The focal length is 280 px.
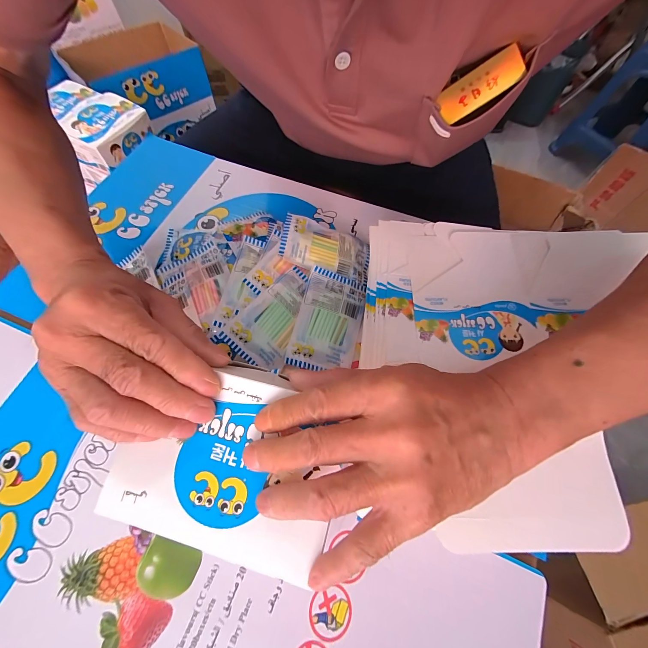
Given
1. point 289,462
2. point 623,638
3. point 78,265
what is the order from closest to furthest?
1. point 289,462
2. point 78,265
3. point 623,638

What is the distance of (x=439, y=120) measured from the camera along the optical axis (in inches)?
7.81

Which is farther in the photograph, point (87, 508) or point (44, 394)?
point (44, 394)

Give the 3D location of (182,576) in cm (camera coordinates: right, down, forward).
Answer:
(-10.9, 19.5, 21.7)

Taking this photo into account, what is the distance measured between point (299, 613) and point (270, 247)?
309mm

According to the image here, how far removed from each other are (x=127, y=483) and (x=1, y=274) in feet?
3.221

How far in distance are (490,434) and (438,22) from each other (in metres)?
0.235

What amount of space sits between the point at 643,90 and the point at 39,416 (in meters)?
2.065

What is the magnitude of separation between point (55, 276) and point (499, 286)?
0.360 m

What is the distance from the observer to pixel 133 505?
0.565 feet

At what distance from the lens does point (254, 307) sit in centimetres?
26.9

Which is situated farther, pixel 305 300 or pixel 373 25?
pixel 305 300

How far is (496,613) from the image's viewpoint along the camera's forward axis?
0.744 ft

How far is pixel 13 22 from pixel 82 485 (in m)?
0.352

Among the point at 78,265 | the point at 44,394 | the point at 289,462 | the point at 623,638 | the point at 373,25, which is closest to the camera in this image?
the point at 289,462

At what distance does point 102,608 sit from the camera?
21.0 cm

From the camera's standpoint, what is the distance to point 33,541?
22.6cm

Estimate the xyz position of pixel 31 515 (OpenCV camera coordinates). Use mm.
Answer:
(-242, 159, 233)

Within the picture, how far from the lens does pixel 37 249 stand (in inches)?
8.22

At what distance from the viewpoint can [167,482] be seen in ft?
0.578

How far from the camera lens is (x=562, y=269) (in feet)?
0.862

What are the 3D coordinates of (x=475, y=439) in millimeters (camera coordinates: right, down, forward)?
(79, 60, 146)
